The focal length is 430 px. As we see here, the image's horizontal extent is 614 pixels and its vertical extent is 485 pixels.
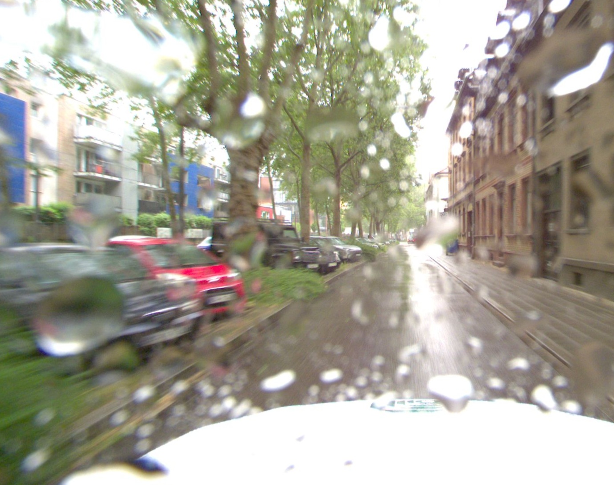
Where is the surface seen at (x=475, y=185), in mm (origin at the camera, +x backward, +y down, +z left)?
(-25498, -3556, -10636)

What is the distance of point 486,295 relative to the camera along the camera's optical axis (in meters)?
10.2

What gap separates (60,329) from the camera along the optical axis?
5.31 meters

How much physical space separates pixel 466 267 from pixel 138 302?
16.4m

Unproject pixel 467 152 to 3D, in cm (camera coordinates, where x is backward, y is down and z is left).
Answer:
(-2843, -622, -1130)

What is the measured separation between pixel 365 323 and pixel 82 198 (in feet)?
124

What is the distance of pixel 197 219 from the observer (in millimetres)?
52410

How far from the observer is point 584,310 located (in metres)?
7.73

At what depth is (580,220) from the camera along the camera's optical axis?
10102 millimetres

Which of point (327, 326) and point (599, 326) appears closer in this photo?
point (599, 326)

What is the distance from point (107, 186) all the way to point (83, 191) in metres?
2.47

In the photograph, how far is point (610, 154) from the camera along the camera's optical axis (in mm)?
8092

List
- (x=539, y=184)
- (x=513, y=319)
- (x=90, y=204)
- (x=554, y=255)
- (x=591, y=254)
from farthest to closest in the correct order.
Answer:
(x=90, y=204), (x=539, y=184), (x=554, y=255), (x=591, y=254), (x=513, y=319)

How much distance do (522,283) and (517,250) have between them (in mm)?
4337

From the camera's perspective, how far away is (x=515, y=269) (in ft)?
52.6

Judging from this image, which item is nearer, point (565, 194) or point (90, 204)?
point (565, 194)

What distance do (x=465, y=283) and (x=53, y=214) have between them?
2915cm

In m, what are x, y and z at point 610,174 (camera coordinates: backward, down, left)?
(-8.08, -1.45, -6.50)

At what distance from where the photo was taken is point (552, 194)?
12801 mm

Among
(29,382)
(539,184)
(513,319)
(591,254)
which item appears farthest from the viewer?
(539,184)

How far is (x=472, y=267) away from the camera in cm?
1899

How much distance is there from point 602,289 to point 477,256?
17178 mm

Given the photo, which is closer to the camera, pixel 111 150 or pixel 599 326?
pixel 599 326
